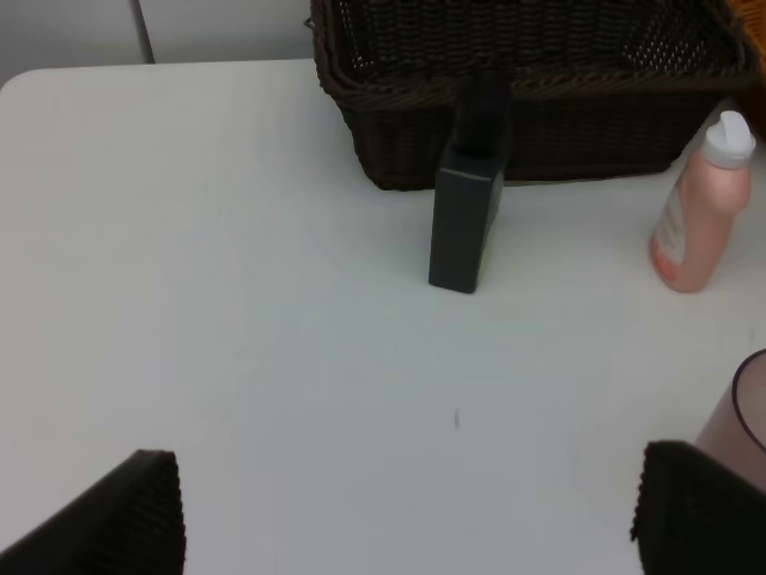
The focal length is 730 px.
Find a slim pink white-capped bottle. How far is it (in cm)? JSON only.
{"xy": [711, 192], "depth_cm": 42.5}
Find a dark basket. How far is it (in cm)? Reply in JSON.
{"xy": [618, 78], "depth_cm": 47.2}
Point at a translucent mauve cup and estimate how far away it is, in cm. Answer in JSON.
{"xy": [733, 437], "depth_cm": 32.9}
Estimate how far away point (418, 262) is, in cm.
50.3
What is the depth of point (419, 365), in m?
0.45
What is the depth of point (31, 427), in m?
0.42
